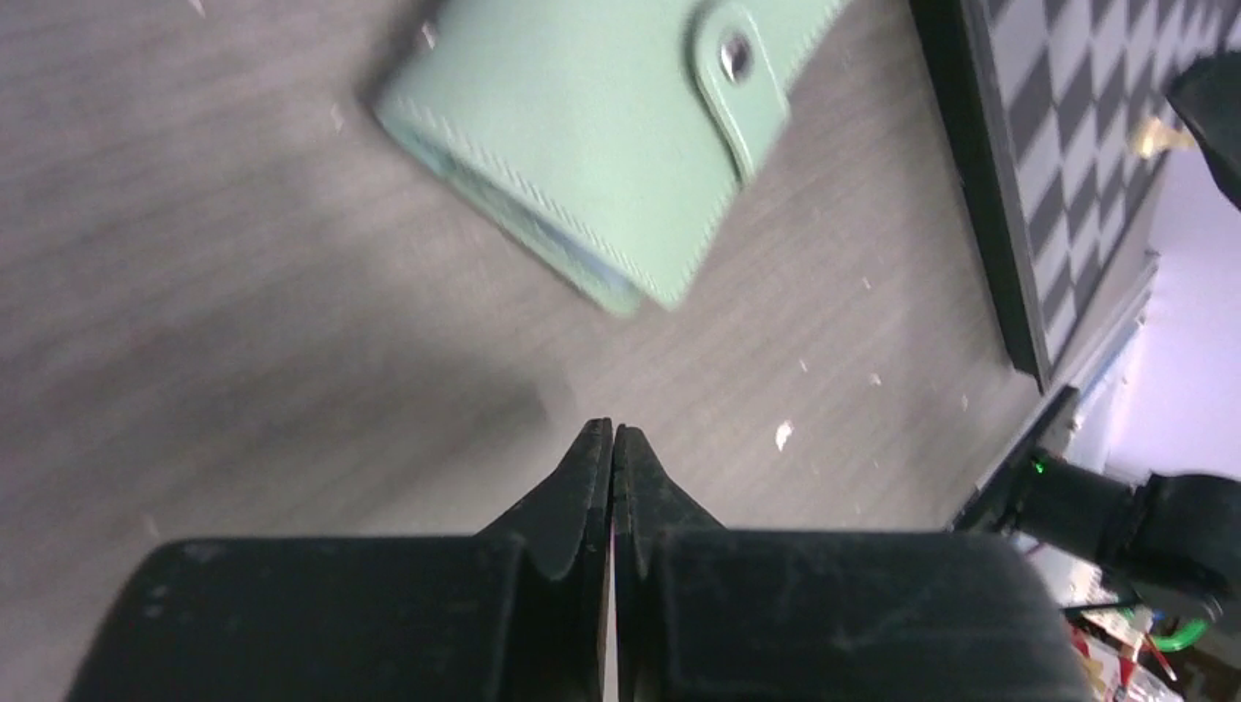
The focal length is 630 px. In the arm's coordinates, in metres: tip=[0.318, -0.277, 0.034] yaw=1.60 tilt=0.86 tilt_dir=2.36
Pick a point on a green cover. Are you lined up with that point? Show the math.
Green cover: at (571, 108)
Going straight down, the gripper lands at: (562, 407)
Error right in the image ≈ -0.014 m
Error up in the image ≈ 0.070 m
Image right, in the arm's axes = (cos(yaw), sin(yaw)) = (cos(1.60), sin(1.60)) = (-0.029, 1.000)
Image up, in the arm's axes = (-sin(yaw), cos(yaw)) = (-1.000, -0.029)
Move = error right * image right + error up * image up = -0.014 * (-0.029, 1.000) + 0.070 * (-1.000, -0.029) = (-0.070, -0.016) m
Goal = tip + move = (0.318, -0.277) + (-0.070, -0.016) = (0.248, -0.293) m
Distance to move = sqrt((-0.070)^2 + (-0.016)^2) = 0.072 m
Lined up (within 0.02 m)? 0.072 >= 0.02, so no
